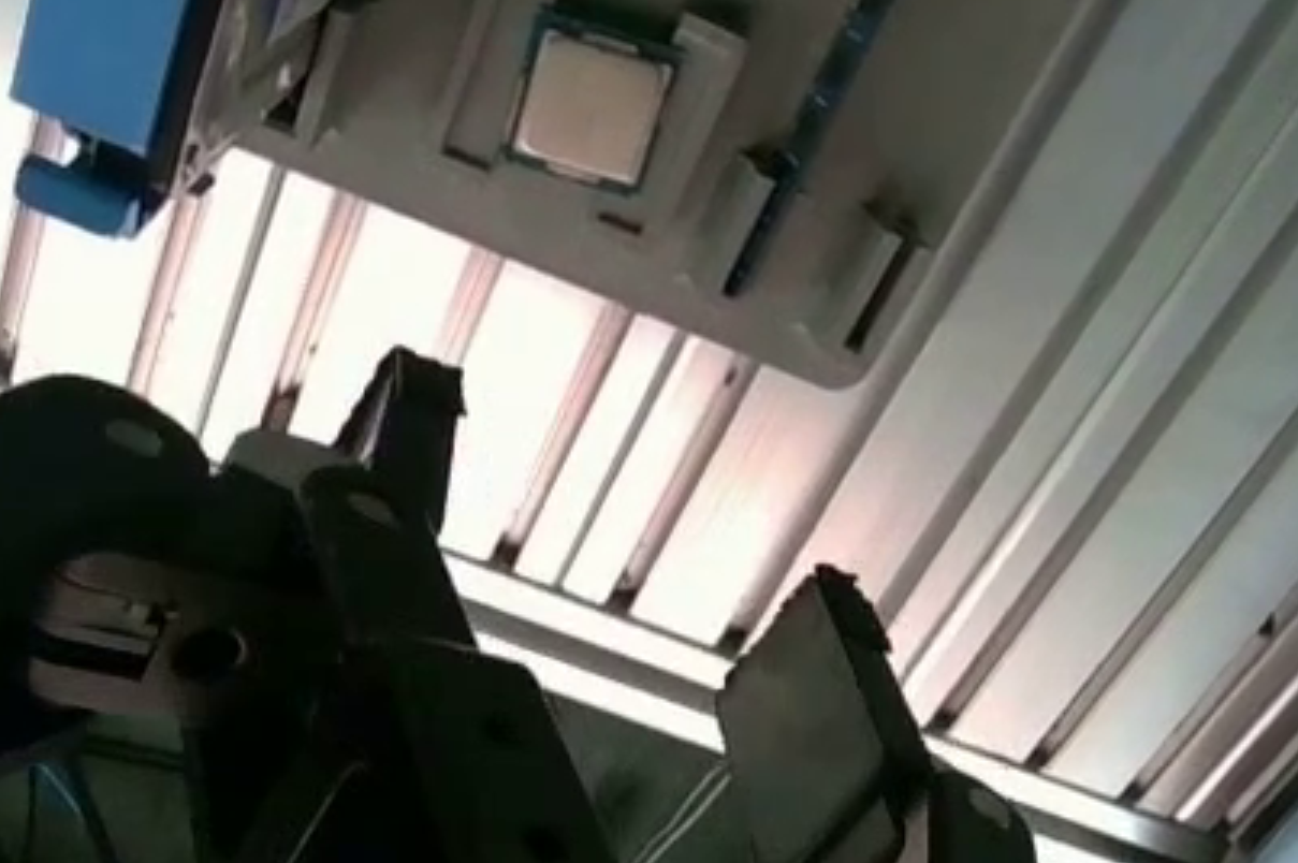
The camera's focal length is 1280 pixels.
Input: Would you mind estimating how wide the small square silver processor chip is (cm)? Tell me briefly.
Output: Just about 3.3 cm.
